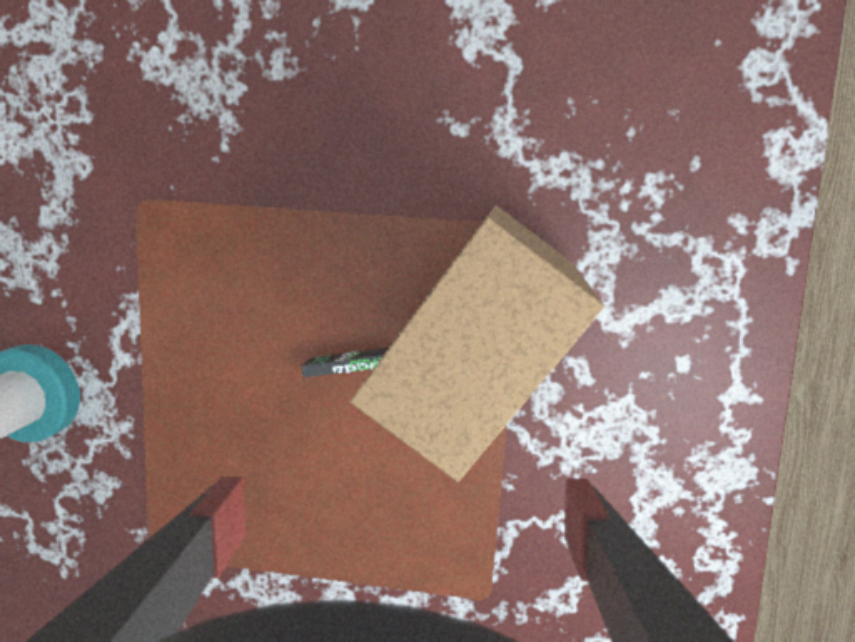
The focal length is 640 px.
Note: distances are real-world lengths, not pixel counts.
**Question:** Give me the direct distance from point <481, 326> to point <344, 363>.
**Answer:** 212 mm

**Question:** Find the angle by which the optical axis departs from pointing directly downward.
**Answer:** 14 deg

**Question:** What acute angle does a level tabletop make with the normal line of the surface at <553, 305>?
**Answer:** 90 deg

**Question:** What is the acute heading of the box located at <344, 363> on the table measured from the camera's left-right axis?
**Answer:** 10 deg

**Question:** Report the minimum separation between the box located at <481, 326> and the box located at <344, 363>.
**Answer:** 9 mm

